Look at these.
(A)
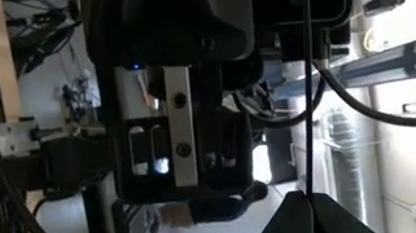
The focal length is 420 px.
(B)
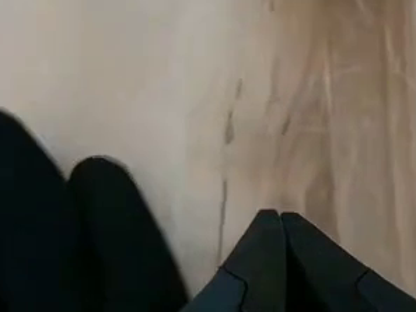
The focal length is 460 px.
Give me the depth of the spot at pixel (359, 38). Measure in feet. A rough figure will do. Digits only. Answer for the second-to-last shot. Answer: 13
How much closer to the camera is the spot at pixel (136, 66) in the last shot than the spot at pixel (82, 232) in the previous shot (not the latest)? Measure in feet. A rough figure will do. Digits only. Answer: 3
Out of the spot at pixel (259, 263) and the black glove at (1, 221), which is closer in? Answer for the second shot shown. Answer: spot at pixel (259, 263)
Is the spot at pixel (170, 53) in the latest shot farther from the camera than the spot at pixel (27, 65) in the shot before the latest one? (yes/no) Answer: no
